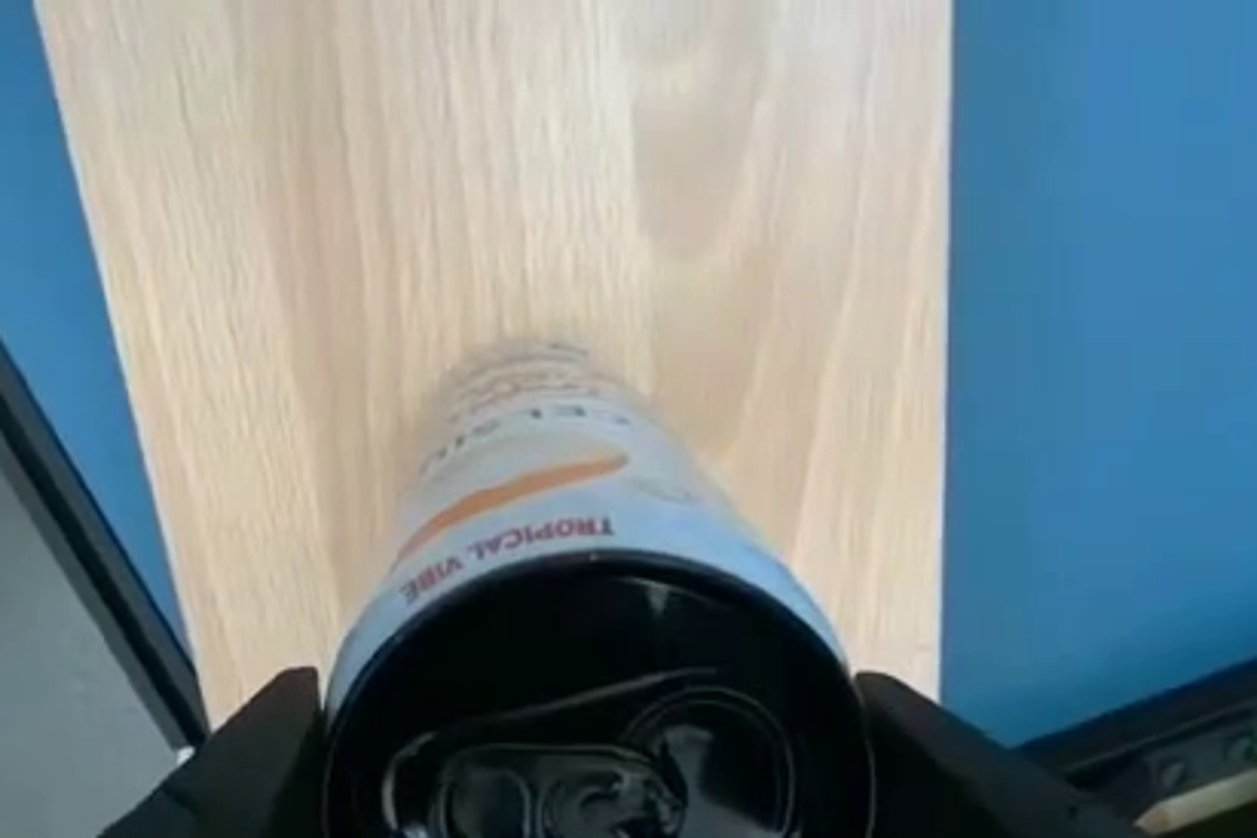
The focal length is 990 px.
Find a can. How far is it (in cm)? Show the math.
Position in the image: (600, 784)
Endpoints: (358, 619), (870, 811)
Span in the image = √((870 − 358)² + (811 − 619)²) = 547 px
Real span ≈ 4.9 cm
Depth = focal length × real span / span in the image = 990 × 4.9 / 547 = 8.9 cm
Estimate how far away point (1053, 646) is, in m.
0.31
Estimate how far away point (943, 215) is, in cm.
22.3
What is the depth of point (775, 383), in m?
0.23
